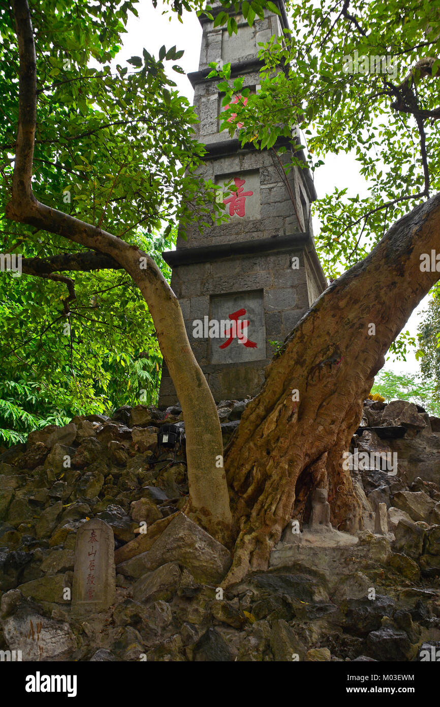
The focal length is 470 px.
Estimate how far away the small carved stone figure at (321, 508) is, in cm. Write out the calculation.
Endpoints: (322, 488), (320, 527)
True size ≈ 35.0 cm
Size in pixels = √((322 − 320)² + (527 − 488)²) = 39 px
Depth = focal length × true size / size in pixels = 470 × 35.0 / 39 = 421.8 cm
